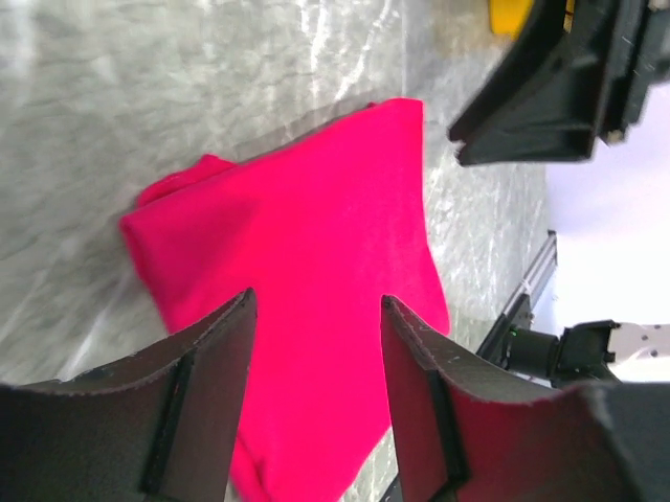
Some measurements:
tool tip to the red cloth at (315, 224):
9.6 cm
